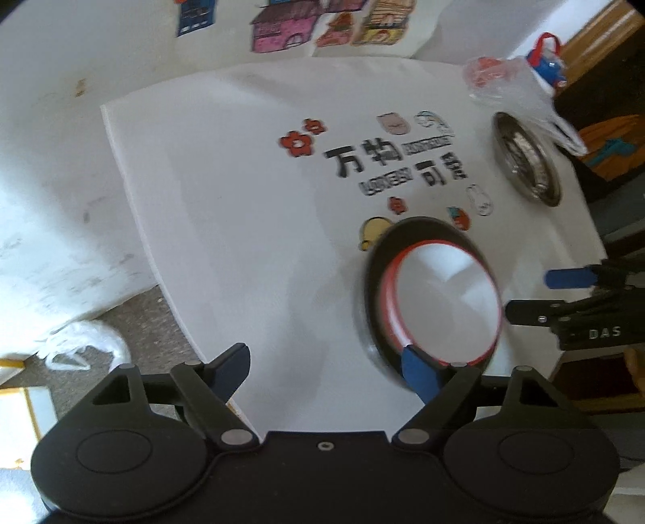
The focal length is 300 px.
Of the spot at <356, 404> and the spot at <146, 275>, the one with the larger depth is the spot at <146, 275>.
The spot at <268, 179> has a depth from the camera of 23 centimetres.
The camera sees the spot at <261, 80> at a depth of 25 centimetres.
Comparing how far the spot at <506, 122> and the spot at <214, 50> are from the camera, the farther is the spot at <506, 122>.
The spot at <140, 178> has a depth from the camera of 19 centimetres.
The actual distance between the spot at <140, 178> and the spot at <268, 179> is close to 10 centimetres.
